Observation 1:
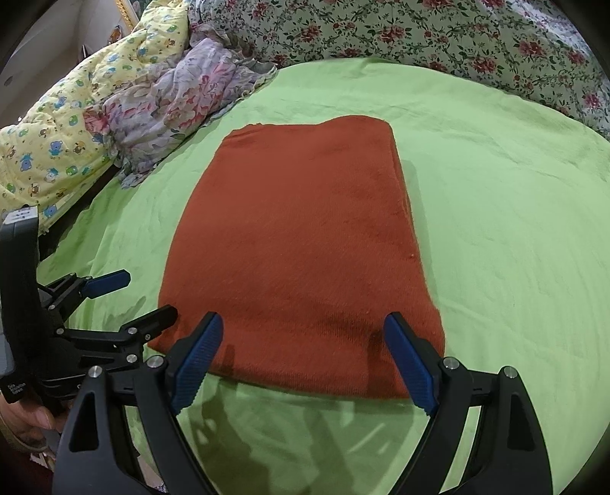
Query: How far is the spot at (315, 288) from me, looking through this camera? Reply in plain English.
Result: The distance between the lens and the spot at (315, 288) is 146 mm.
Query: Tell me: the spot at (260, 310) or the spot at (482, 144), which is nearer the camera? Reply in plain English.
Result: Of the spot at (260, 310) and the spot at (482, 144), the camera is closer to the spot at (260, 310).
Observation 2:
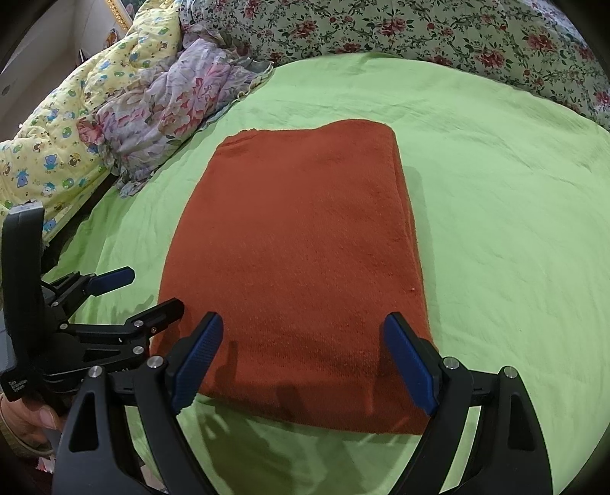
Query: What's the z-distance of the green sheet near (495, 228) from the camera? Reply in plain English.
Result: Seen from the camera, the green sheet near (495, 228) lies at a depth of 156 mm.
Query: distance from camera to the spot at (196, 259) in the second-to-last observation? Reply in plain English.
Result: The distance between the lens and the spot at (196, 259) in the second-to-last observation is 182 mm.
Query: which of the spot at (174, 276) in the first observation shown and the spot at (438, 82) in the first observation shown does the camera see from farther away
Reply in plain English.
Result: Comparing how far the spot at (174, 276) in the first observation shown and the spot at (438, 82) in the first observation shown are from the camera, the farther is the spot at (438, 82) in the first observation shown.
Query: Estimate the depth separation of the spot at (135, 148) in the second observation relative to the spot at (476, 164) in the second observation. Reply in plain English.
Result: Measured from the camera, the spot at (135, 148) in the second observation sits behind the spot at (476, 164) in the second observation by 172 mm.
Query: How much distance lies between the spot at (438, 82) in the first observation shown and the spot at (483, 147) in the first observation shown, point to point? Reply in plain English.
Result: The direct distance between the spot at (438, 82) in the first observation shown and the spot at (483, 147) in the first observation shown works out to 150 mm.
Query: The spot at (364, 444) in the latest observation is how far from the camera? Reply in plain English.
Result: The scene depth at the spot at (364, 444) in the latest observation is 113 mm.
